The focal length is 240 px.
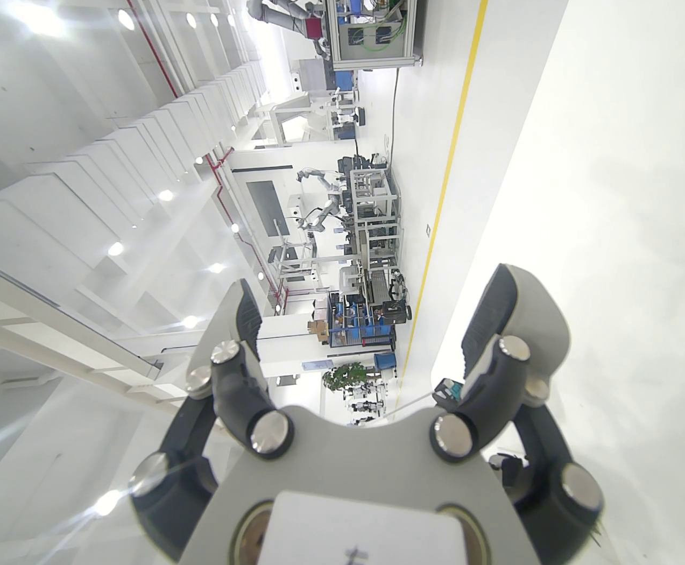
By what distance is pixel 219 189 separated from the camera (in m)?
8.23

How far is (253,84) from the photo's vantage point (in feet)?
25.45

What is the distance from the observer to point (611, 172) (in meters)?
0.18

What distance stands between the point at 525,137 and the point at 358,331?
6047 millimetres

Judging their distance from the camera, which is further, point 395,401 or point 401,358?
point 395,401

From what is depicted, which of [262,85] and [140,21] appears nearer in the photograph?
[140,21]

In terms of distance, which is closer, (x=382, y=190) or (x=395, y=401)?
(x=382, y=190)

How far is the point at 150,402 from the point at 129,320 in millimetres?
2476

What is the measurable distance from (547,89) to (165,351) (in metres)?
8.79

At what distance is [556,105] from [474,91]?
1.80 metres

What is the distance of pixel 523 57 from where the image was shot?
3.312ft

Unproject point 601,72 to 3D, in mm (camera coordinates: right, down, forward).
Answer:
(221, -179, 169)

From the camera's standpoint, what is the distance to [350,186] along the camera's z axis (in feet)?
14.60

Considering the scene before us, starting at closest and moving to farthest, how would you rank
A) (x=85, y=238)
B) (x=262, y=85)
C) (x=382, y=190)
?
1. (x=382, y=190)
2. (x=85, y=238)
3. (x=262, y=85)

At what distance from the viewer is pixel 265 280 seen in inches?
412.03

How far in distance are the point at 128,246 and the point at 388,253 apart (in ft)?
21.55

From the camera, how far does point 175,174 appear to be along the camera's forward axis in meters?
5.96

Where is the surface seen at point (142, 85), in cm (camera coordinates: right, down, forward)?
(-473.4, -472.8, 582.2)

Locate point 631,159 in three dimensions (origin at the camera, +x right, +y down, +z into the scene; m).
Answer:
(0.226, -0.096, 0.159)

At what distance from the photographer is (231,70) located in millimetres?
7298

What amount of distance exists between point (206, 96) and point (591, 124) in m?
8.72

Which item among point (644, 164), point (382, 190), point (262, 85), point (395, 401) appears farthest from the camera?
point (262, 85)

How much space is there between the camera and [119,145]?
15.681 feet
